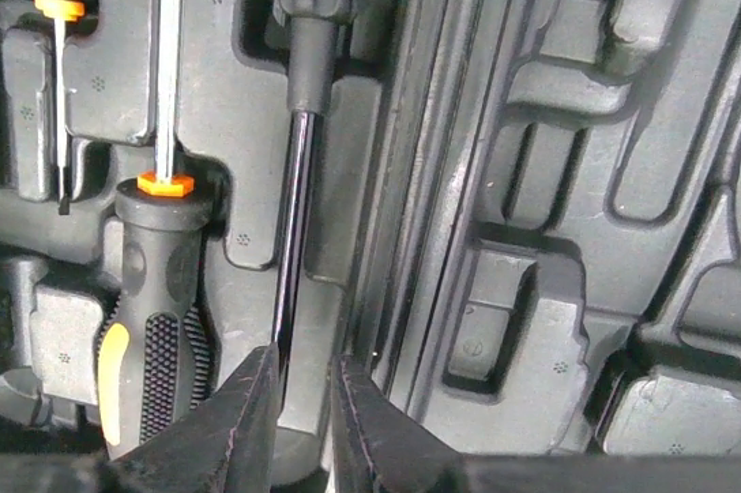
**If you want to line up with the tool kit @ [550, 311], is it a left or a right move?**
In this image, the tool kit @ [550, 311] sits on the gripper's right.

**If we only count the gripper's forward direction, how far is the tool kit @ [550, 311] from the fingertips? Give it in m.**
The axial distance from the jaws to the tool kit @ [550, 311] is 0.009 m.

